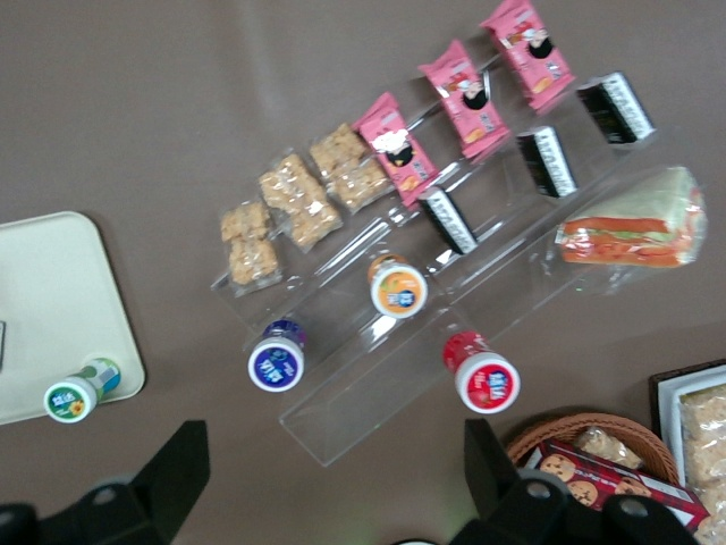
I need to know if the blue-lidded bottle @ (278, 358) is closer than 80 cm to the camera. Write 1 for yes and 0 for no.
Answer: 1
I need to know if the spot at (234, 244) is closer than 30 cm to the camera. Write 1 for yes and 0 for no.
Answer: 0
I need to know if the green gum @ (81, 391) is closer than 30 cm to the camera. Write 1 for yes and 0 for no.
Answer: 0
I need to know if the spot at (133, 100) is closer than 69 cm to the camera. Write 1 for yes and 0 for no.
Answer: 1
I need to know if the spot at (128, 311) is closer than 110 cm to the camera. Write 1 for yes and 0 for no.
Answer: 1
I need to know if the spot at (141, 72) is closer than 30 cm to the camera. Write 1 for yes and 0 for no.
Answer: 0
